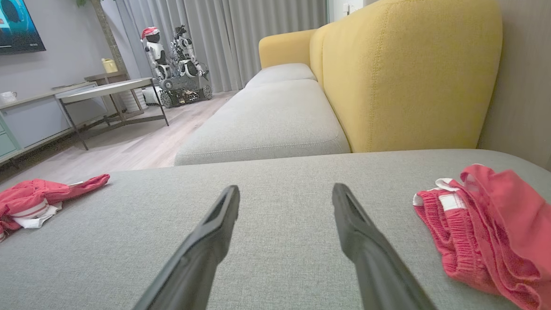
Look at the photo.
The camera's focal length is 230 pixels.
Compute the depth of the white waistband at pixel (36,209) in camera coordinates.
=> 41.5cm.
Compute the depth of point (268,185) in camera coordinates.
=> 40.1cm.
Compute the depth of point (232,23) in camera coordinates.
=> 357.4cm.
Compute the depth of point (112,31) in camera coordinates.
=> 337.2cm.
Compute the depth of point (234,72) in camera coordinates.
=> 385.7cm.
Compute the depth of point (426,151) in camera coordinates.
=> 47.6cm.
